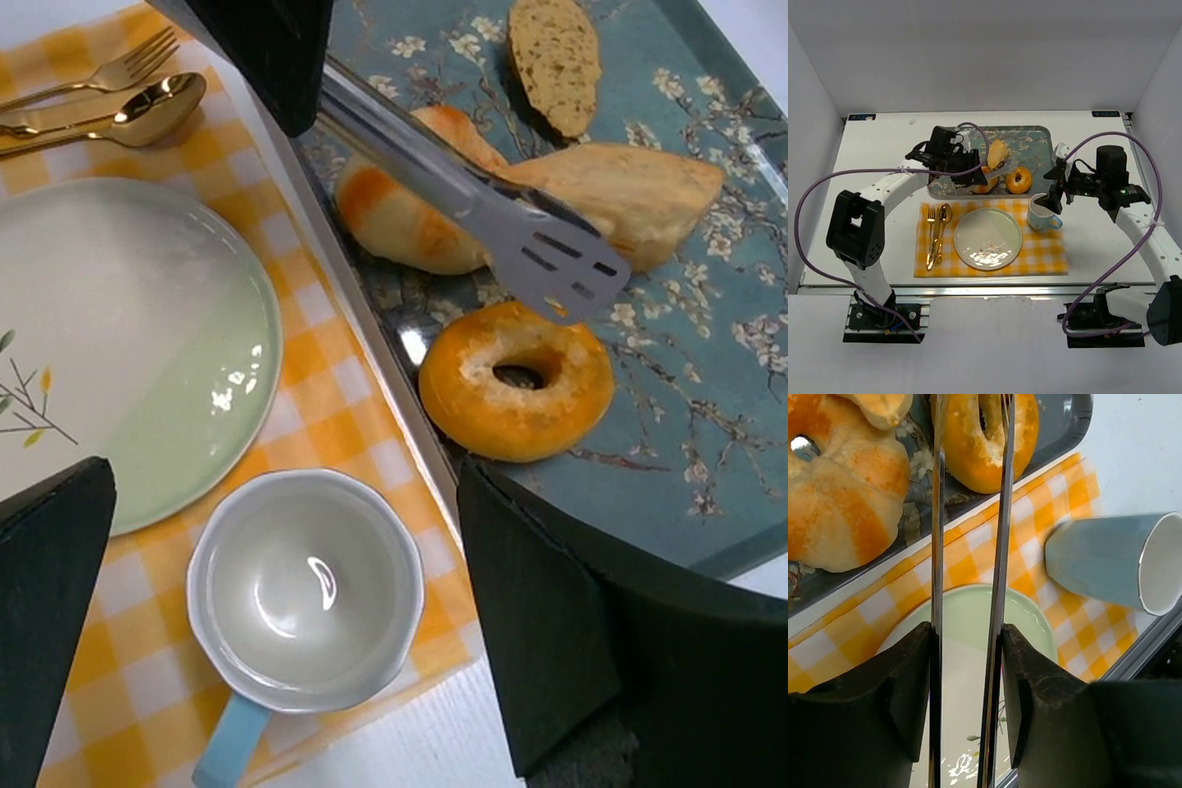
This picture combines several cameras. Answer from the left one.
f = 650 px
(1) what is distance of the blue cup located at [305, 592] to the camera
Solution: 31.3 centimetres
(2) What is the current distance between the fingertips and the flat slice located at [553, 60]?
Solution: 38.5 centimetres
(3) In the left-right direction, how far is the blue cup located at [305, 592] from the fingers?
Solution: right 0.3 centimetres
